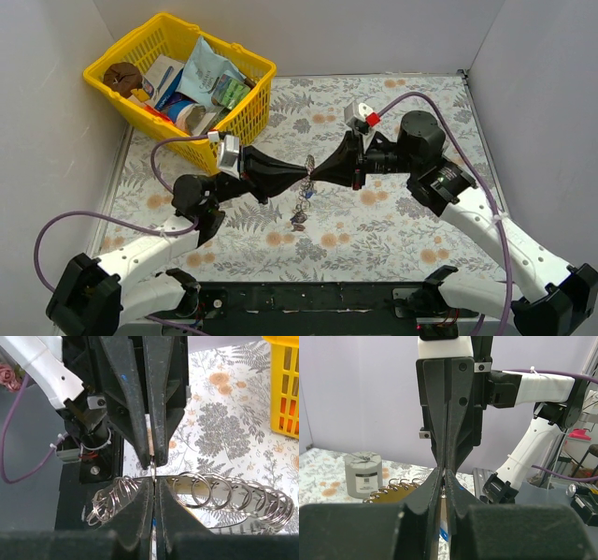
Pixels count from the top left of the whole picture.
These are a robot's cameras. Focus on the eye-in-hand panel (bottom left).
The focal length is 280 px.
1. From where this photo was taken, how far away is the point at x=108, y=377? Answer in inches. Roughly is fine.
7 inches
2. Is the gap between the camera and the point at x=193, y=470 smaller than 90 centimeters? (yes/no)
yes
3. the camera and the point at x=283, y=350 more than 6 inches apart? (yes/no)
yes
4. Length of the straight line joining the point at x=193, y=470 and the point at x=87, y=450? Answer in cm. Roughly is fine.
22 centimeters
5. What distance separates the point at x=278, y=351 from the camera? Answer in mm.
367 millimeters
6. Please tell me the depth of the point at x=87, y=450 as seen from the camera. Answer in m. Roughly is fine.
0.58 meters
